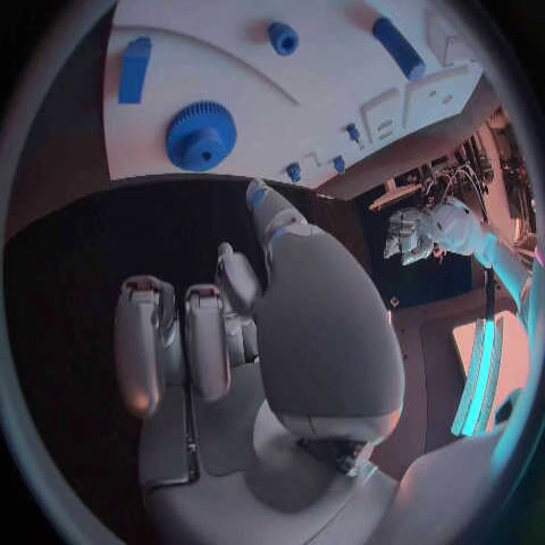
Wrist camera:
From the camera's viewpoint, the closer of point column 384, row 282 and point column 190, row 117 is point column 190, row 117.
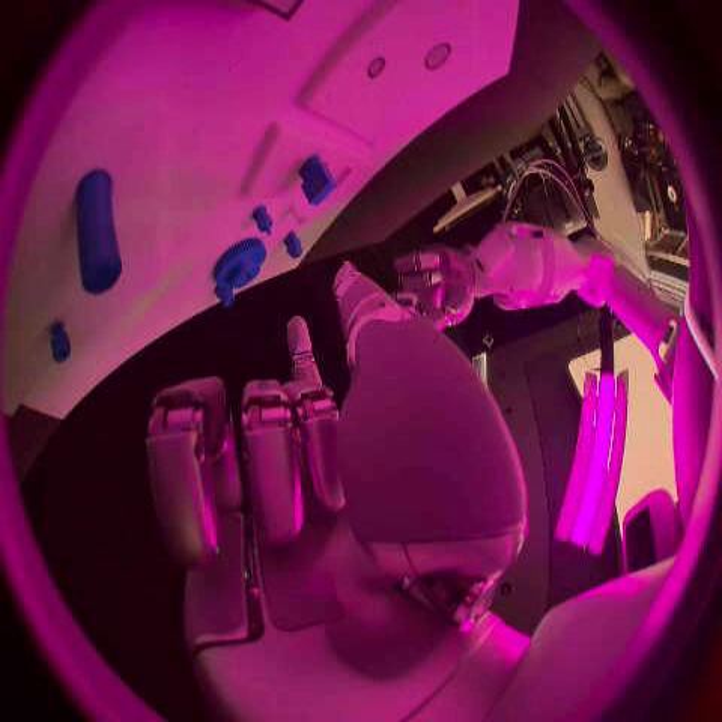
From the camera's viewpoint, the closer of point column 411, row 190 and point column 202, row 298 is point column 202, row 298.
